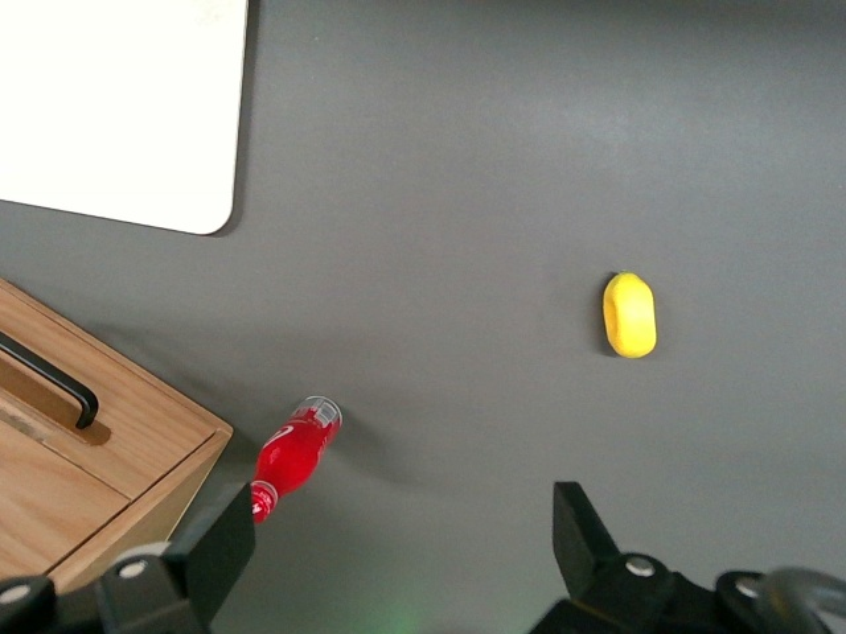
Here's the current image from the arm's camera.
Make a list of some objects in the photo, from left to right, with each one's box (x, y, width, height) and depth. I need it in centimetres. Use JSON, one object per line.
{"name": "wooden drawer cabinet", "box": [0, 280, 231, 310], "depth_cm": 39.6}
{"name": "white board", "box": [0, 0, 247, 234], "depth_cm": 51.7}
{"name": "red soda bottle", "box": [251, 396, 91, 127], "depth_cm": 46.4}
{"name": "yellow computer mouse", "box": [603, 271, 54, 87], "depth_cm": 47.9}

